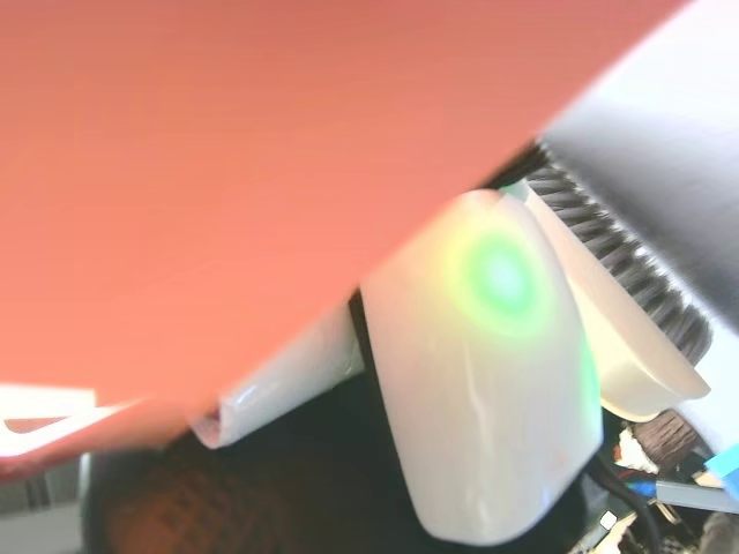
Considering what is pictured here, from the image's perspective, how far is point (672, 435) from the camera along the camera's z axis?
35.6 centimetres

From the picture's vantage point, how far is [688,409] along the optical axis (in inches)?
12.59
